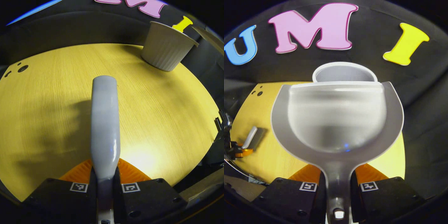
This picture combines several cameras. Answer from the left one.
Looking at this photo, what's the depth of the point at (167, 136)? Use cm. Roughly 19.5 cm
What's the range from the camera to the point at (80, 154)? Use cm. Roughly 15.0 cm
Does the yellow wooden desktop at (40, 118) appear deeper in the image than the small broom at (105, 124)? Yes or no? Yes
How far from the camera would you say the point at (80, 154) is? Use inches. Roughly 5.9 in
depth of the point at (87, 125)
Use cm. Roughly 17.2 cm
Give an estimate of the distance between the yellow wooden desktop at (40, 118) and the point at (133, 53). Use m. Roughly 0.382 m
